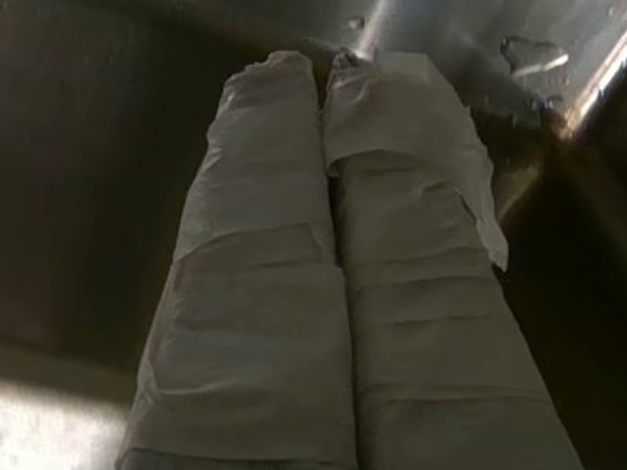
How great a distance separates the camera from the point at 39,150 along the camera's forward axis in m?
0.289

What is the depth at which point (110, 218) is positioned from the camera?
0.279m

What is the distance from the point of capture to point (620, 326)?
378 mm

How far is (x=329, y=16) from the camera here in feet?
1.318

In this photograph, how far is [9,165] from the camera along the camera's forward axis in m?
0.277

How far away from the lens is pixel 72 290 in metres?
0.253

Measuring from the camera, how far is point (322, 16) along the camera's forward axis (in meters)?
0.401

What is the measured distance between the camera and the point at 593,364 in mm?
352

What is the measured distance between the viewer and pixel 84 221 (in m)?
0.274
